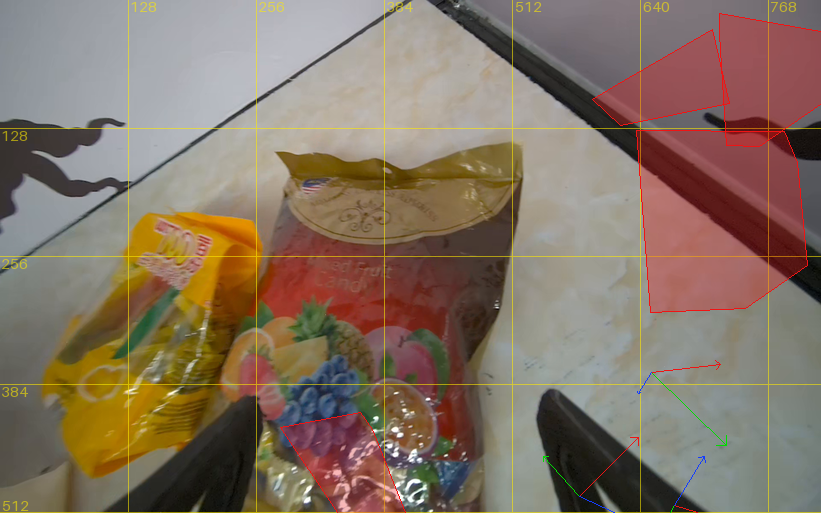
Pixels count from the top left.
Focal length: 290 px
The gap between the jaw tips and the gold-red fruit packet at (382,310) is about 81 millimetres.
